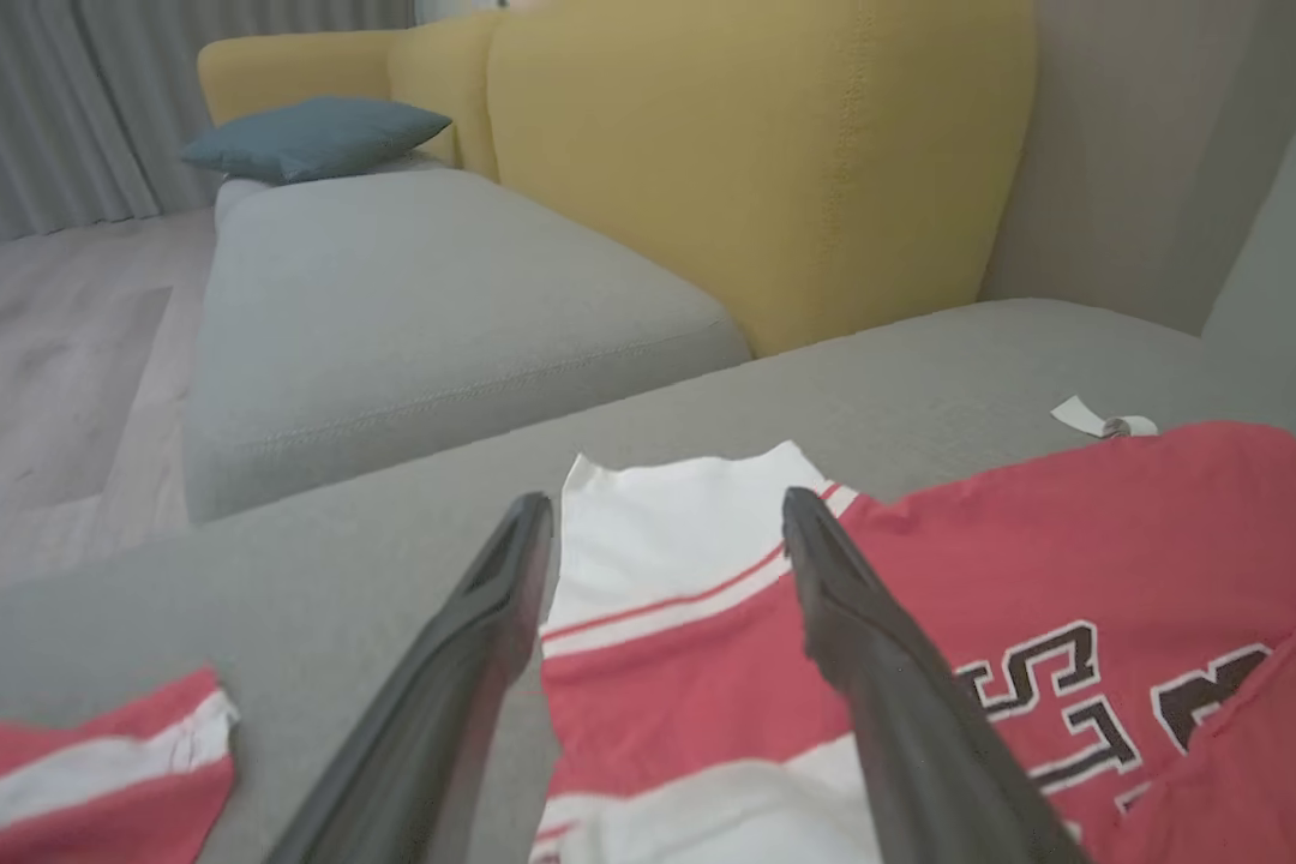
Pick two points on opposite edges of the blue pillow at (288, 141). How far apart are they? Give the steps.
True span ≈ 64.6 cm
Endpoints: (181, 156), (450, 120)
Apparent span = sqrt((450 - 181)^2 + (156 - 120)^2) = 271 px
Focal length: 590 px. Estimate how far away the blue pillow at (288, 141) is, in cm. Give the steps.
Distance from the camera = focal length * true span / apparent span = 590 * 64.6 / 271 = 140.6 cm
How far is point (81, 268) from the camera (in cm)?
200.8
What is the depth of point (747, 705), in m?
0.207
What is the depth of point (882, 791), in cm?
6.6
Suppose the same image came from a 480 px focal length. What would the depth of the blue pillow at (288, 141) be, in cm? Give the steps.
Distance from the camera = focal length * true span / apparent span = 480 * 64.6 / 271 = 114.4 cm
